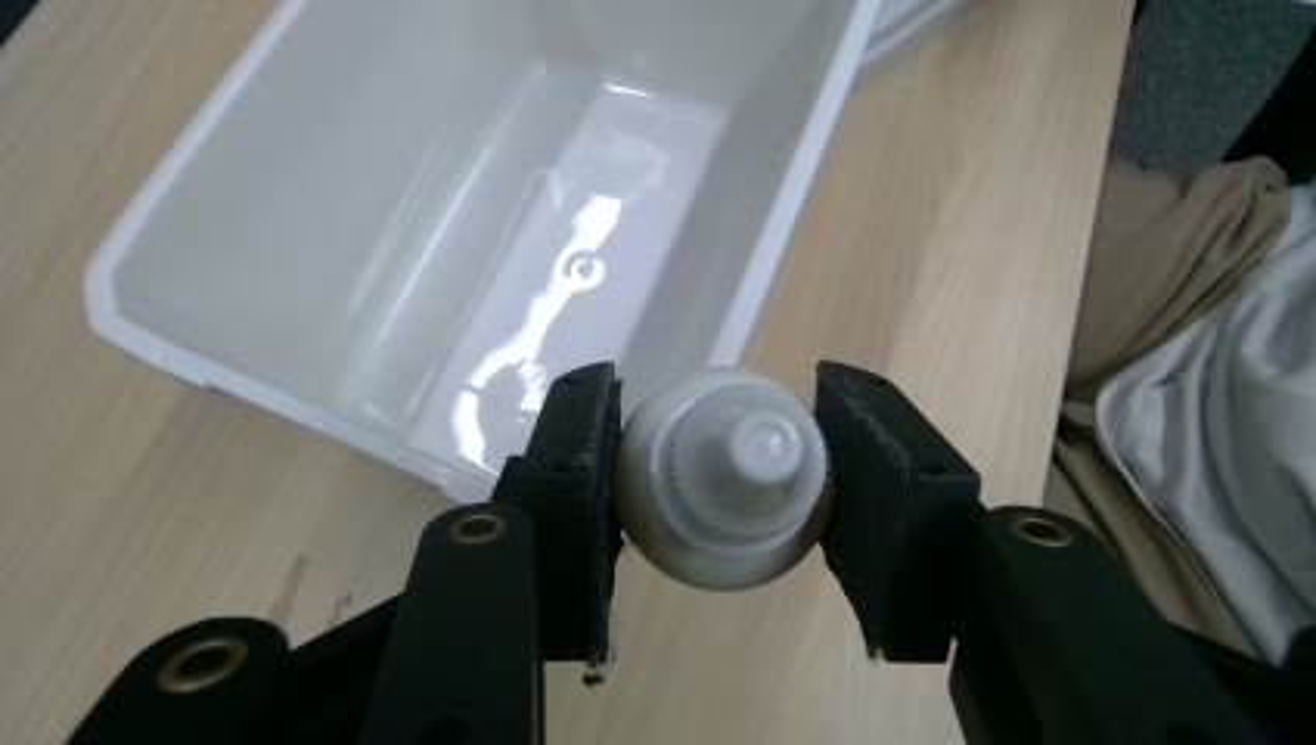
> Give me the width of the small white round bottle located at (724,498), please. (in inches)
Best guess: 1.1 in.
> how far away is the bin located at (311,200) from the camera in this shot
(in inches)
I'd say 10.3 in.
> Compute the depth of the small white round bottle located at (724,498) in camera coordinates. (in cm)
It's about 8.1 cm away.
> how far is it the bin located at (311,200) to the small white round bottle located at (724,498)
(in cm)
Around 24.3 cm, point to point.
